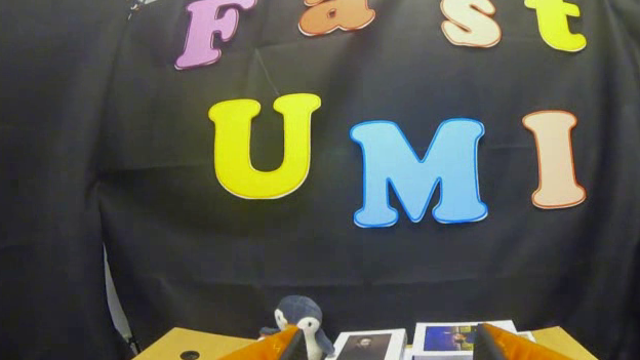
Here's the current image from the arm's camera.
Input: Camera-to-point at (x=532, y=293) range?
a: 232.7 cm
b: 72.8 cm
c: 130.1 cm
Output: b
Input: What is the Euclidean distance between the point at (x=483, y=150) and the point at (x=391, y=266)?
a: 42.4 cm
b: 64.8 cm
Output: a
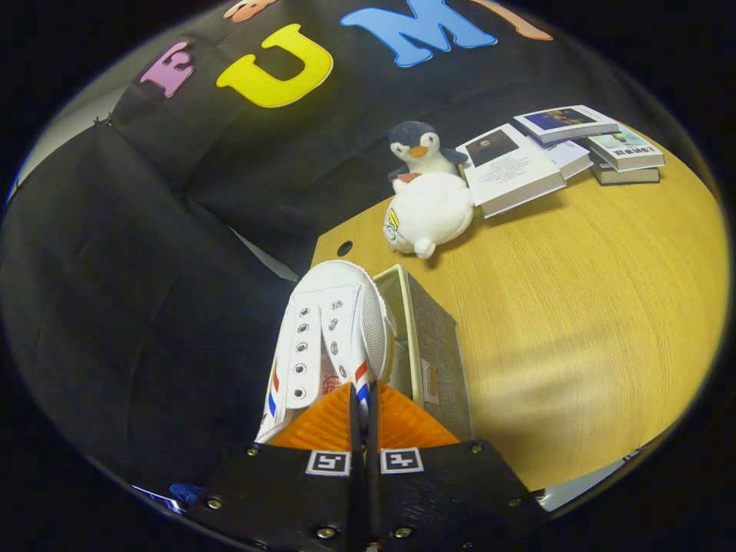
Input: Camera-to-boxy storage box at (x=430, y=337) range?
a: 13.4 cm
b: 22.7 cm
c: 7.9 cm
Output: b
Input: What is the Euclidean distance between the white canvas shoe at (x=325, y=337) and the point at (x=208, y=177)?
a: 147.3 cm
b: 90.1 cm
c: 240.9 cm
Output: b
